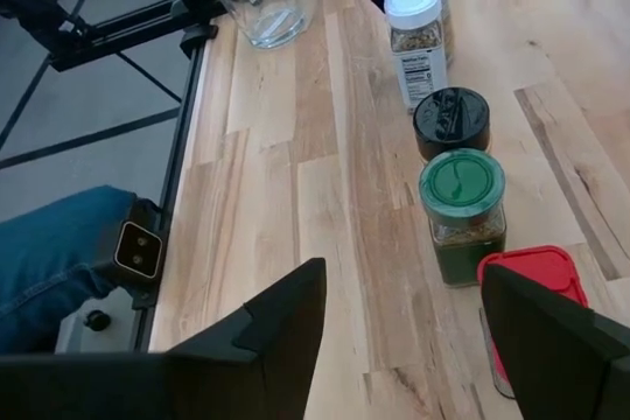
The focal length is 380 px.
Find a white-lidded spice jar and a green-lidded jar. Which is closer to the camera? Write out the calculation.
White-lidded spice jar: pixel (418, 40), depth ≈ 29.8 cm
Green-lidded jar: pixel (461, 180), depth ≈ 20.2 cm
Comparison: 20.2 < 29.8
Answer: green-lidded jar
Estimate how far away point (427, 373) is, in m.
0.257
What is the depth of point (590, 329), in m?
0.067
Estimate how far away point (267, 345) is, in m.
0.061
